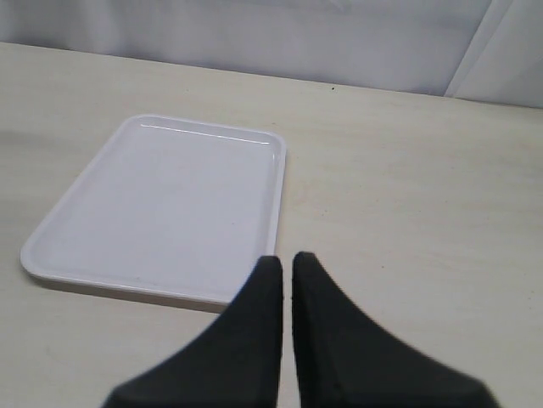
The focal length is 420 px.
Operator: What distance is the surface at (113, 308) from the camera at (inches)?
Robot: Approx. 12.3 inches
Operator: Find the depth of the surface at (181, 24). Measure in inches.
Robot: Approx. 26.1 inches
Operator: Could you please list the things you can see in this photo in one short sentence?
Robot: A shallow white tray rests on a light wooden surface, with dark gripper fingers at the bottom edge and a pale backdrop behind.
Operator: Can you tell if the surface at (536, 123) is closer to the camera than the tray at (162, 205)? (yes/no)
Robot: No
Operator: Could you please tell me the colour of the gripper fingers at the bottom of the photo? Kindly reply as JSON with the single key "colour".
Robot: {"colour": "black"}
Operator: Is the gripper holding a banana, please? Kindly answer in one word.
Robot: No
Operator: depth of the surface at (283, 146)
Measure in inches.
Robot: Approx. 19.7 inches
